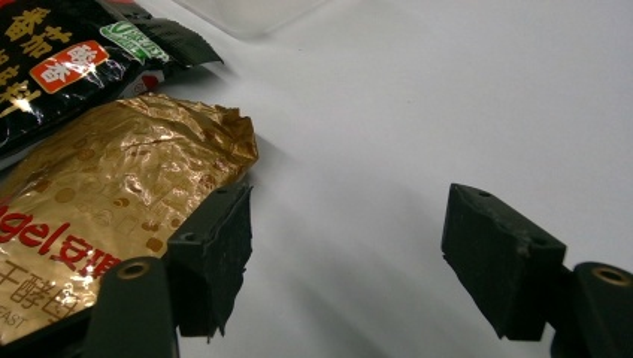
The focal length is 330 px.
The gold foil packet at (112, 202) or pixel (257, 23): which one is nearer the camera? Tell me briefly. the gold foil packet at (112, 202)
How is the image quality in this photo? The photo is a bit grainy and soft, but the main objects are still easy to make out.
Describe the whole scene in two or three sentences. A gripper with two black fingers is held over a plain white surface, with nothing between the fingers. On the left are a shiny gold packet with red lettering and a black packet with gold Chinese characters. Part of a pale, translucent item is visible at the top edge.
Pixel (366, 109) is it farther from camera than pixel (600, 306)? yes
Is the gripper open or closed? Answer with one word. Open
